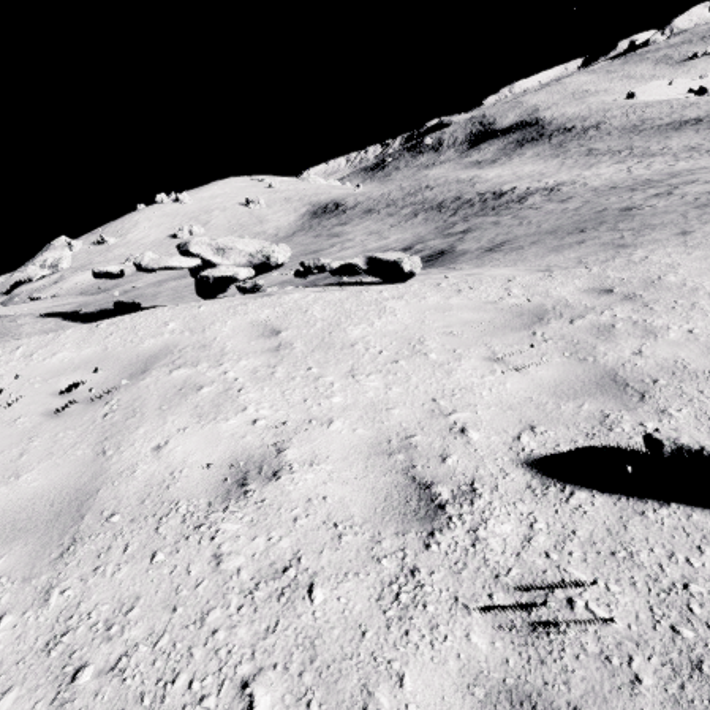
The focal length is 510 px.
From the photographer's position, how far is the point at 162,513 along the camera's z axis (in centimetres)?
300

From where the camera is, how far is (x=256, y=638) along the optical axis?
88.4 inches

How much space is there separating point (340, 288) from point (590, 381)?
3.59m

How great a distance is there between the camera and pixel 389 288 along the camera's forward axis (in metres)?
6.74

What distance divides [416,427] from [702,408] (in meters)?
2.07

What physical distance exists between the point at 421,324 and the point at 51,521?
3.93m

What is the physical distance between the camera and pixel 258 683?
2.06m

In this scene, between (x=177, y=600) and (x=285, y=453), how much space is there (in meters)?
1.24

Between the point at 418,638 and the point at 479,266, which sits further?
the point at 479,266

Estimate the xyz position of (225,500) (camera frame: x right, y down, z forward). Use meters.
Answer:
(-0.80, 0.90, 3.05)

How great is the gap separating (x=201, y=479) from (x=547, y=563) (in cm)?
211

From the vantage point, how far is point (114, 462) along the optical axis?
11.6 feet

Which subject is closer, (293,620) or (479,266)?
(293,620)

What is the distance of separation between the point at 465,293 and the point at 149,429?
4.35 meters

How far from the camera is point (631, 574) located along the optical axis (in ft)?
8.24

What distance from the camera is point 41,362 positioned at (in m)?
5.07

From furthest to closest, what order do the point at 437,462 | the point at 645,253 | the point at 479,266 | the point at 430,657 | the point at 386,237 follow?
the point at 386,237 → the point at 479,266 → the point at 645,253 → the point at 437,462 → the point at 430,657

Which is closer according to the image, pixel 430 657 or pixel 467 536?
pixel 430 657

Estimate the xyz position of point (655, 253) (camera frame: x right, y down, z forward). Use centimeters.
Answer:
(454, -151, 796)

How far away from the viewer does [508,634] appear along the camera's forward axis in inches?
90.8

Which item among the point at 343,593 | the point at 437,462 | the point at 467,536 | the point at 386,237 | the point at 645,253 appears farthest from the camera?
the point at 386,237

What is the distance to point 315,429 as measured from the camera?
12.4 ft

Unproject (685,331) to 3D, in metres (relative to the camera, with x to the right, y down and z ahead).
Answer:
(3.20, -0.22, 5.08)
